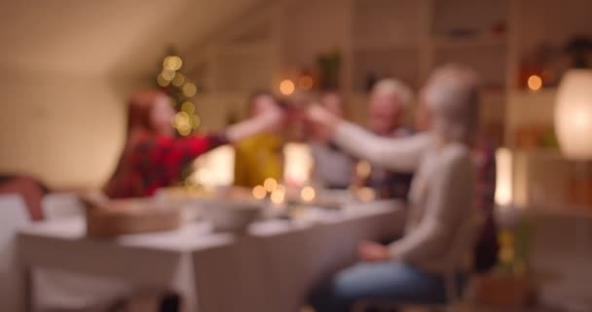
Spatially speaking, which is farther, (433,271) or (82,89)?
(82,89)

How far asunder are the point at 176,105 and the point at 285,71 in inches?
54.3

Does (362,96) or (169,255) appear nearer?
(169,255)

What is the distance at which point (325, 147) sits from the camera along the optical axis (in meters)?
4.26

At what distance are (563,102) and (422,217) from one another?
1.68m

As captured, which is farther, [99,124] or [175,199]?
[99,124]

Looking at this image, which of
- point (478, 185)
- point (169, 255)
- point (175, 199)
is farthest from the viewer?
point (478, 185)

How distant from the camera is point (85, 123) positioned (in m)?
5.57

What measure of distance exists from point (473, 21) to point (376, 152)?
2342 millimetres

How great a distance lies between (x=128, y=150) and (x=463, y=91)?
135cm

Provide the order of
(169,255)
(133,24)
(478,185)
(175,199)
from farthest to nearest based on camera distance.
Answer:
(133,24), (478,185), (175,199), (169,255)

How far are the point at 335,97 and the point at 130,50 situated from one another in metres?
1.66

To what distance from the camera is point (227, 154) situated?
615 centimetres

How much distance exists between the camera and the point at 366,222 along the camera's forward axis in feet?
9.41

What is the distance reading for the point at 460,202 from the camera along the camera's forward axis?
8.66ft

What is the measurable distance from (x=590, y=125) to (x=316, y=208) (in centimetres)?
187

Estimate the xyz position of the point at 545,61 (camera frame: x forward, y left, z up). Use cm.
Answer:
(485, -163, 61)

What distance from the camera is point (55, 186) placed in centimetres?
518

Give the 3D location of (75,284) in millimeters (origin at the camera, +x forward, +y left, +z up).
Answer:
(2314, 686, -399)

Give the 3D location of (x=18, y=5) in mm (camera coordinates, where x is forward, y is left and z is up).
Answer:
(4180, 1557, 846)

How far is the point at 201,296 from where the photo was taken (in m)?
1.95

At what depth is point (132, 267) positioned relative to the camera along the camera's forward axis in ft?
6.61

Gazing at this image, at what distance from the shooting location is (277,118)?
3.71 metres
